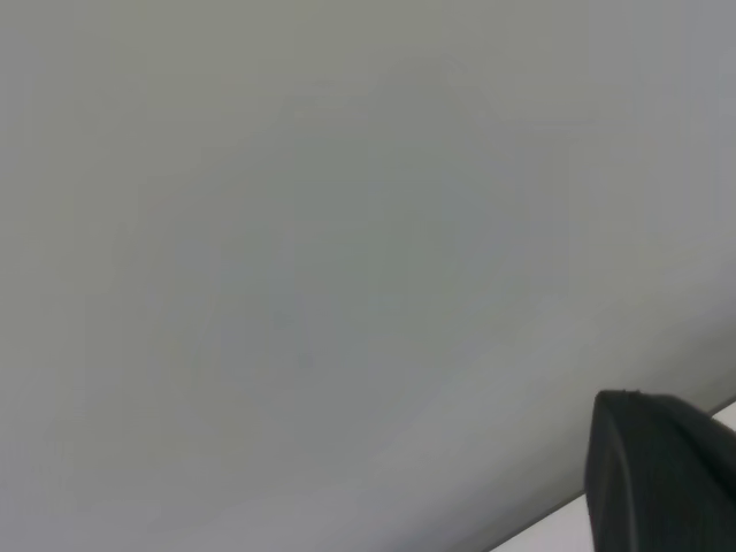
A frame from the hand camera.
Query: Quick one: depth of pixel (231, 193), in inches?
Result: ~15.3 inches.
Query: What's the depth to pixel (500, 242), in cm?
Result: ~48.7 centimetres.
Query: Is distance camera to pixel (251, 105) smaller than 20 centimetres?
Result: No.
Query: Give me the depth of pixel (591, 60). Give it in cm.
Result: ~42.3 centimetres.
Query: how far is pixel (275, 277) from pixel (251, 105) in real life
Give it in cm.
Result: ~11.2 centimetres.
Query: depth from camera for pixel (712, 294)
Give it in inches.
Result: ~24.4 inches.
